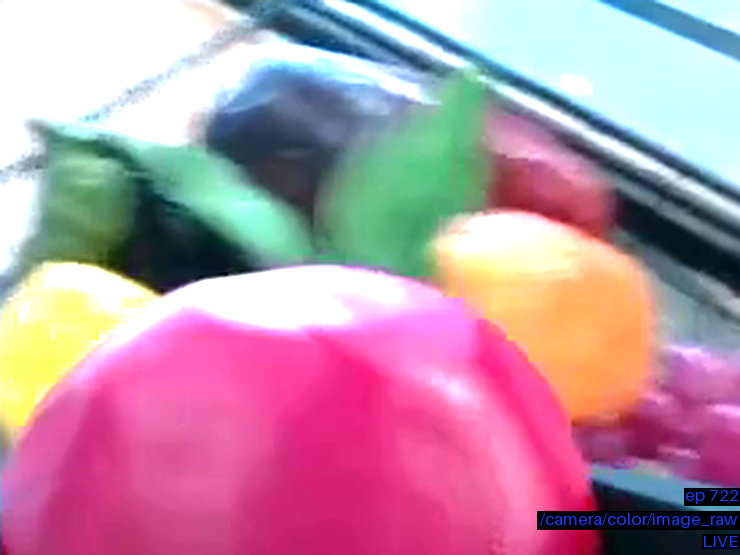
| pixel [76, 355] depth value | 7.4 in. |
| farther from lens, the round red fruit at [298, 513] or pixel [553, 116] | Pixel [553, 116]. |
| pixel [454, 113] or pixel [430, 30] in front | Pixel [454, 113]. |
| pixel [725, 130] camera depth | 67.7 in. |
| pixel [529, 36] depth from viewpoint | 75.0 in. |
